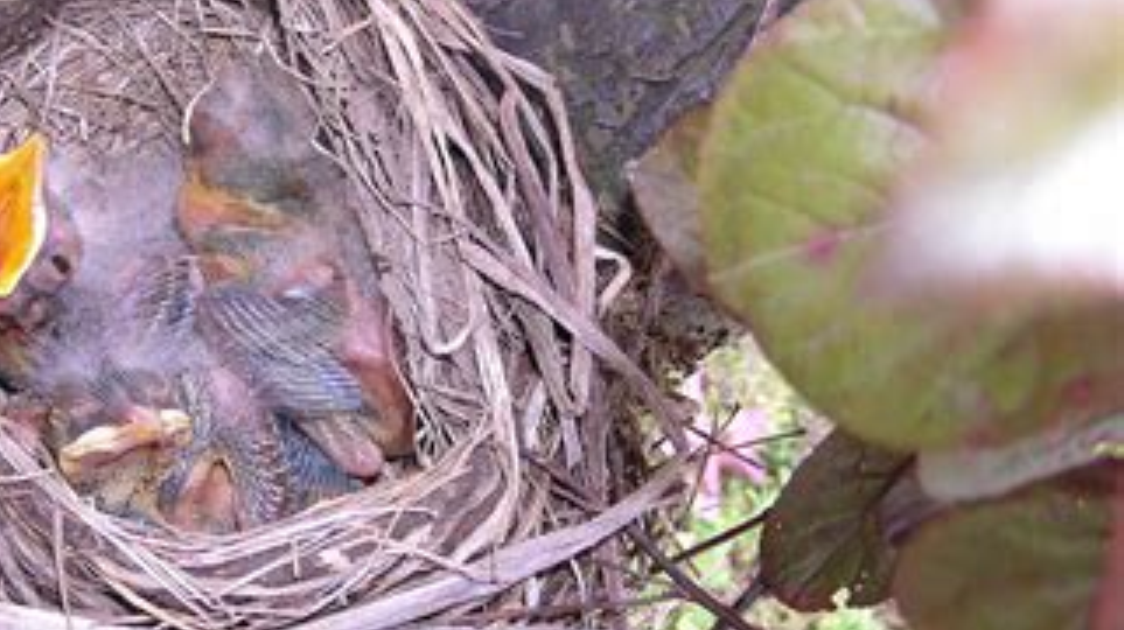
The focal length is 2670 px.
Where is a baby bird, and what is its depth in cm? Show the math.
Location: (288, 271)
Edges: (218, 78), (369, 477)
Size in the image = sqrt((369 - 218)^2 + (477 - 78)^2) = 427 px
Actual size ≈ 7.7 cm
Depth = focal length * actual size / size in the image = 2670 * 7.7 / 427 = 48.1 cm
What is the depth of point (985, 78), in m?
0.23
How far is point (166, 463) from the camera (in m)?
0.48
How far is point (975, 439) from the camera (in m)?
0.27
